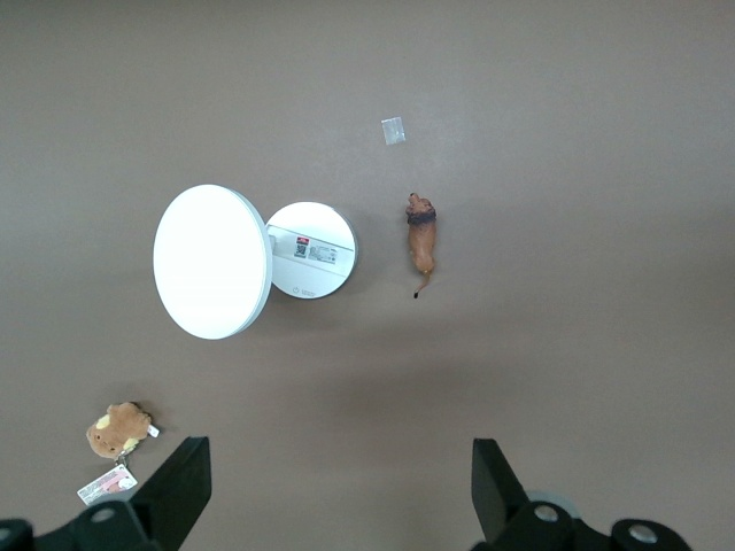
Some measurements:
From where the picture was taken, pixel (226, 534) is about 0.63 m away.
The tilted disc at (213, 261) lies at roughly 0.33 m from the camera.
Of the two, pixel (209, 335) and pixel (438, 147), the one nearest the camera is pixel (209, 335).
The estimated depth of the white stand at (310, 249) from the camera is 0.54 m.
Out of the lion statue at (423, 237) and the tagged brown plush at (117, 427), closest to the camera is the lion statue.
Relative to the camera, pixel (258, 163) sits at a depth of 0.56 m.
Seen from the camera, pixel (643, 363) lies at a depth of 0.56 m.
